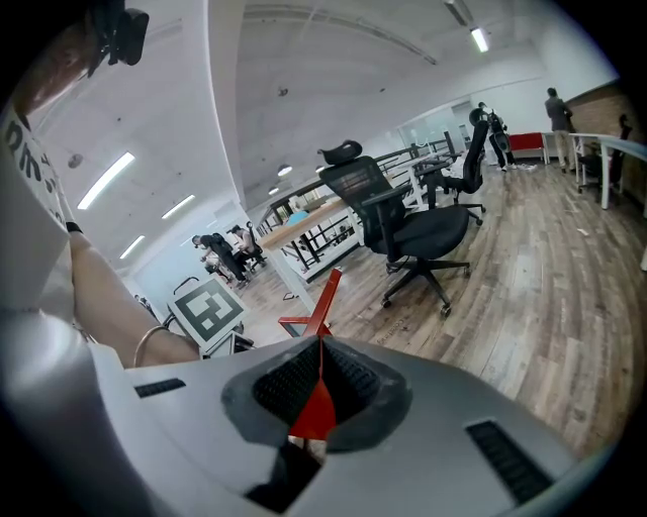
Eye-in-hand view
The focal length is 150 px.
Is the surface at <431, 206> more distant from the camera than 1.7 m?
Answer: No.
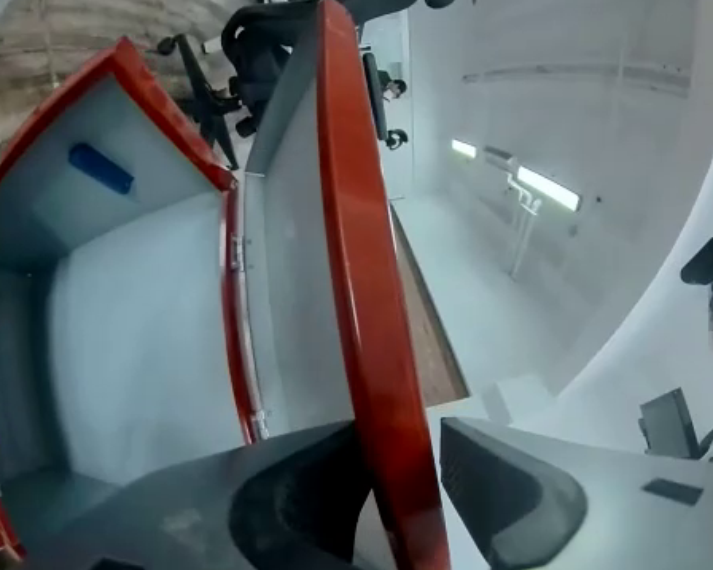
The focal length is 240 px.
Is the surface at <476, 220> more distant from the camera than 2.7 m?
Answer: Yes.
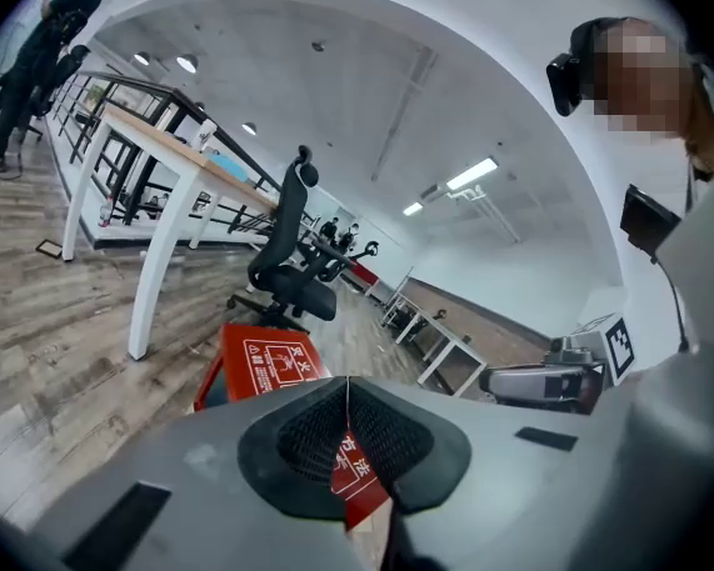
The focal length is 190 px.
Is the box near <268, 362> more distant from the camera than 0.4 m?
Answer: No.
